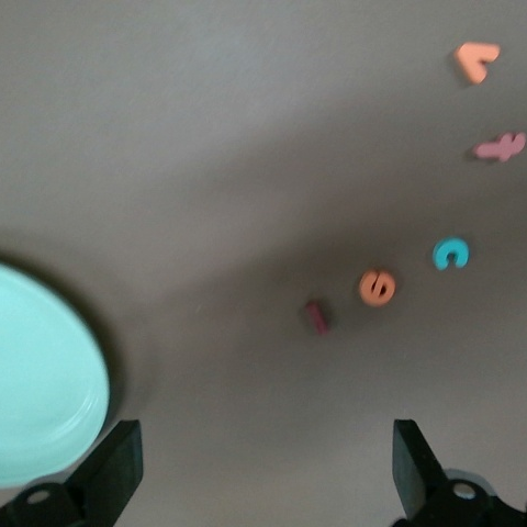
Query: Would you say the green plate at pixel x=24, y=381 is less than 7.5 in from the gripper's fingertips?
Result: no
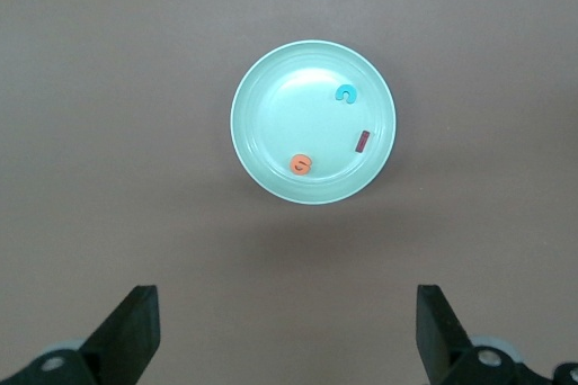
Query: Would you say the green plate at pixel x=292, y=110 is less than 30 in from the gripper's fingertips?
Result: yes
